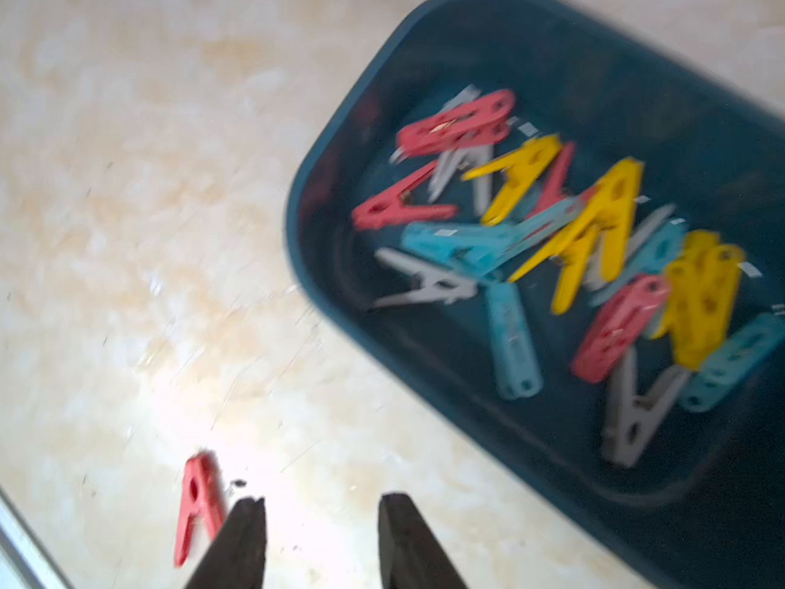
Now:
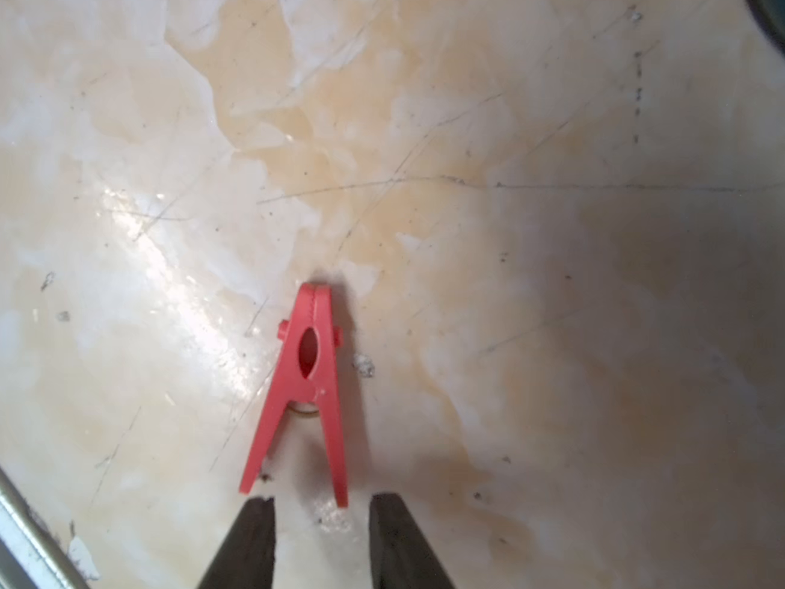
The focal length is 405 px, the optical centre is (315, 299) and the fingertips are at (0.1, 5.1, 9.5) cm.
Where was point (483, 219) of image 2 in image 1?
[267, 409]
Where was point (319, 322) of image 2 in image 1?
[196, 474]
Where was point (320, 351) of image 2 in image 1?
[197, 487]
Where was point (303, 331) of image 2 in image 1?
[190, 480]
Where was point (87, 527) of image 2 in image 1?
out of view
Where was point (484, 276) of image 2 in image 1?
[274, 434]
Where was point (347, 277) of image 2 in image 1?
[211, 448]
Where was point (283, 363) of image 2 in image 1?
[184, 497]
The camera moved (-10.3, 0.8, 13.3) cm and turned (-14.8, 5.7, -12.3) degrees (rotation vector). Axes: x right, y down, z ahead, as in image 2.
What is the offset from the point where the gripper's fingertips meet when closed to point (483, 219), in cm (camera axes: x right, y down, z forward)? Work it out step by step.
Same point in image 1: (267, 409)
Lens distortion: small
Without the rotation = (267, 409) rotated by (14.8, -5.7, 12.3) degrees = (217, 287)
Disparity in x = 217 - 483 = -266 px
Pixels from centre = 217 - 315 = -98 px
Depth = (focal length * move right - pixels from centre * move ahead) / disparity = (405 * (-10.3) - (-98) * 13.3) / (-266) = (-4171.5 - (-1303.4)) / (-266) = -2868.1 / (-266) = 10.8 cm
Right of the camera = (x - centre x) * depth / focal length = (483 - 315) * 10.8 / 405 = 4.5 cm
Down from the camera = (y - centre y) * depth / focal length = (219 - 299) * 10.8 / 405 = -2.1 cm
Offset = (right, down, depth) - fingertips = (4.5, -2.1, 10.8) - (0.1, 5.1, 9.5) = (4.4, -7.2, 1.3) cm
Would the fingertips close on that exact spot? no
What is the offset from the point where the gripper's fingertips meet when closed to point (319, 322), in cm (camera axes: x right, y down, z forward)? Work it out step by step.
Same point in image 1: (196, 474)
Lens distortion: small
Without the rotation = (196, 474) rotated by (14.8, -5.7, 12.3) degrees = (137, 333)
Disparity in x = 137 - 319 = -182 px
Pixels from centre = 137 - 315 = -178 px
Depth = (focal length * move right - pixels from centre * move ahead) / disparity = (405 * (-10.3) - (-178) * 13.3) / (-182) = (-4171.5 - (-2367.4)) / (-182) = -1804.1 / (-182) = 9.9 cm
Right of the camera = (x - centre x) * depth / focal length = (319 - 315) * 9.9 / 405 = 0.1 cm
Down from the camera = (y - centre y) * depth / focal length = (322 - 299) * 9.9 / 405 = 0.6 cm
Offset = (right, down, depth) - fingertips = (0.1, 0.6, 9.9) - (0.1, 5.1, 9.5) = (0.0, -4.5, 0.4) cm
Would the fingertips close on that exact spot? no
